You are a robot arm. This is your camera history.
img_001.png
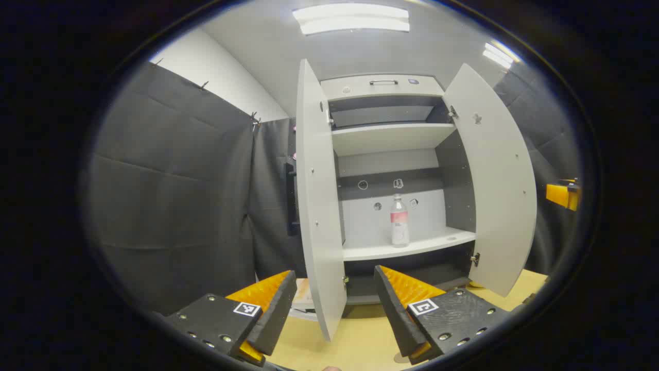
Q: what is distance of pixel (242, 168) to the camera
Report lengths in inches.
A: 42.7
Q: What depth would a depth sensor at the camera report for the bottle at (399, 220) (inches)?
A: 20.6
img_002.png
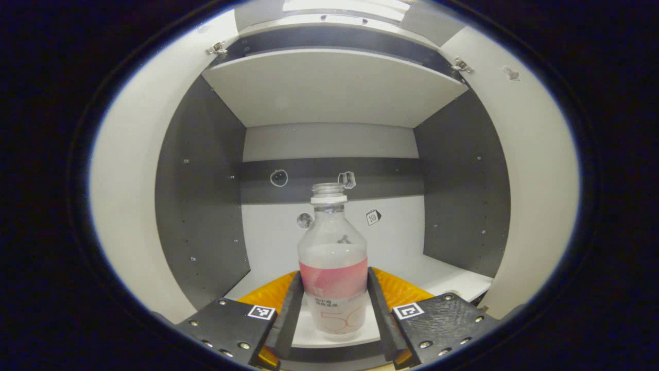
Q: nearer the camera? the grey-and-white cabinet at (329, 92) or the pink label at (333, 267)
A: pink label
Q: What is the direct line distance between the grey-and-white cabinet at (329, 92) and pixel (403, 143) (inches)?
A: 11.1
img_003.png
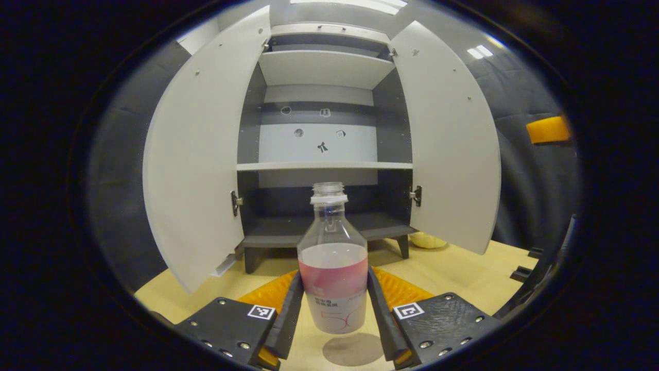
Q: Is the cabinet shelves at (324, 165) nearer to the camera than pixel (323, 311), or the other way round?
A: pixel (323, 311)
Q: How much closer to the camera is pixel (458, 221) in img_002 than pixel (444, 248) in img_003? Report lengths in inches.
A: 7.1
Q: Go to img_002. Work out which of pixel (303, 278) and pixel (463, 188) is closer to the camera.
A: pixel (303, 278)
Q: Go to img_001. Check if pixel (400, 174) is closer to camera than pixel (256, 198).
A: Yes.
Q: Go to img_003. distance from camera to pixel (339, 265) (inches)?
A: 4.4
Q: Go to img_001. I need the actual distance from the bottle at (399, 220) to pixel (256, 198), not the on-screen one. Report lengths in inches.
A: 37.6
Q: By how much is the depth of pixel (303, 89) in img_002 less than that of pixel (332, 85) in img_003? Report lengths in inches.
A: 14.7
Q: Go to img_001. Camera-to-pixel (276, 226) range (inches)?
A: 41.2
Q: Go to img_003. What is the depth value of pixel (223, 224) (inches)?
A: 11.0
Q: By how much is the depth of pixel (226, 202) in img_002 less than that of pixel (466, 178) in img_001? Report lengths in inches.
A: 6.3
